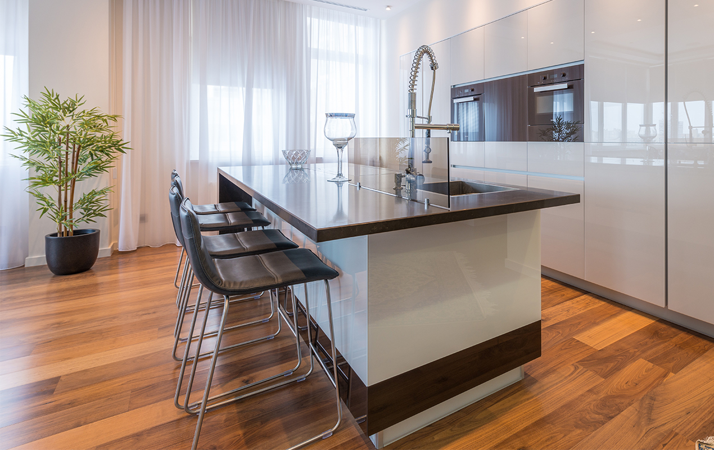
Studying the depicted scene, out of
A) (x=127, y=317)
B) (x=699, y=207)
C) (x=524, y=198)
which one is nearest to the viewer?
(x=524, y=198)

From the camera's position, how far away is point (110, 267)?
3588 millimetres

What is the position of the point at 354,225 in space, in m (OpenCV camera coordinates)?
(-0.01, 0.00, 1.11)

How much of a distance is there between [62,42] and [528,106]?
13.3ft

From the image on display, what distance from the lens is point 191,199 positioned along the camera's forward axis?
4441mm

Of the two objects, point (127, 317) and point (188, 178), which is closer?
point (127, 317)

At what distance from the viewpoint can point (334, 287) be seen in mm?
1661

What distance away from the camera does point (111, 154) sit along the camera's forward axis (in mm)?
3812

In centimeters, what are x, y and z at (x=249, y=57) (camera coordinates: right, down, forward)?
(-120, -188, 446)

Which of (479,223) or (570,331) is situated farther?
(570,331)

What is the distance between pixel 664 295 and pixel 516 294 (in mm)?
1323

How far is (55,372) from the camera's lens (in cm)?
192

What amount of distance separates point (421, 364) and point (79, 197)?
146 inches

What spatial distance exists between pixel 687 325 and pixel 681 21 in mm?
1720

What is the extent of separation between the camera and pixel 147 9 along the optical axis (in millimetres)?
3977

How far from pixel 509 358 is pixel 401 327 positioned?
0.63 meters

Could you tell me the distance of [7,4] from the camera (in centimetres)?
337

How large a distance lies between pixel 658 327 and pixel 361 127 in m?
3.88

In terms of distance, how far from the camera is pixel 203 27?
4.22 metres

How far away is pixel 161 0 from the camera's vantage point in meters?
4.02

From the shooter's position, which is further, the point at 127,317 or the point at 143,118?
the point at 143,118

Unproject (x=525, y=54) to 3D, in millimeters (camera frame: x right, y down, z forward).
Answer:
(1314, -1331, 3092)

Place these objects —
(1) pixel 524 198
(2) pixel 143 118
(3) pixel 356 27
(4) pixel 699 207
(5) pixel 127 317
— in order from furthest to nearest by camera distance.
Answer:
(3) pixel 356 27 → (2) pixel 143 118 → (5) pixel 127 317 → (4) pixel 699 207 → (1) pixel 524 198
